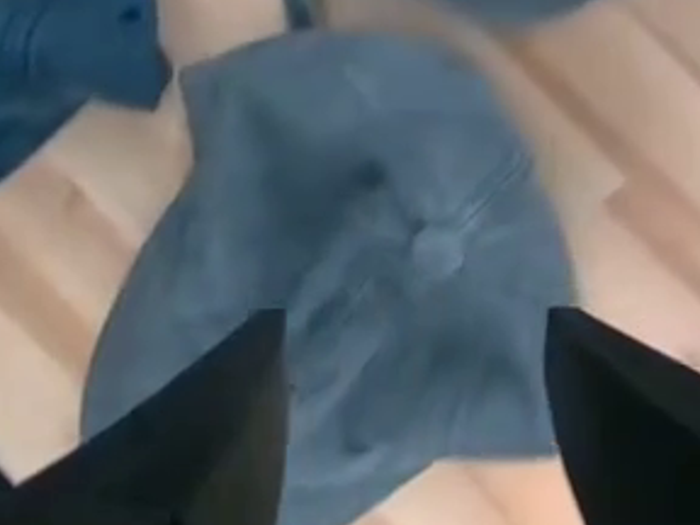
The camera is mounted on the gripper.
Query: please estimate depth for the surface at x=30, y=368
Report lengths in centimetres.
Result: 40 centimetres
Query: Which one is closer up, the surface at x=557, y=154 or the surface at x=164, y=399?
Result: the surface at x=164, y=399
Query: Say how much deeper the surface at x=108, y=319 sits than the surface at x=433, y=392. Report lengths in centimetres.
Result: 5 centimetres
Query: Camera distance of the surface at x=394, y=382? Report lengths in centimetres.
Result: 32 centimetres
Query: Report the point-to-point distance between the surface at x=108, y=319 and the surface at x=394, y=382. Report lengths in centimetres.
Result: 14 centimetres
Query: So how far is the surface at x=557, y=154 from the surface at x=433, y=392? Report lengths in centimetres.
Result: 12 centimetres
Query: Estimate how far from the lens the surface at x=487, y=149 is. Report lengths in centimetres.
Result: 28 centimetres
